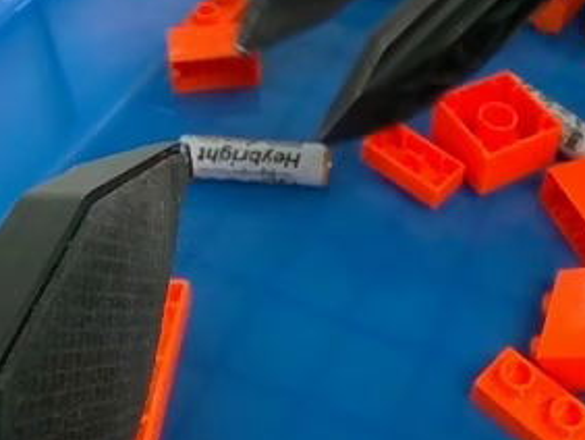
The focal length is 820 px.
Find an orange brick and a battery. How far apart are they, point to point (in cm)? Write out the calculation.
Orange brick: at (542, 414), depth ≈ 19.6 cm
Battery: at (223, 158), depth ≈ 25.2 cm
Offset across the image ≈ 10.6 cm
Depth offset = 25.2 - 19.6 = 5.6 cm
Total distance = √(offset across the image² + depth offset²) = √(10.6² + 5.6²) = 12.0 cm
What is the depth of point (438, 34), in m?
0.193
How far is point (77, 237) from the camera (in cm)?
7.0
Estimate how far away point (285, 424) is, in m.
0.201
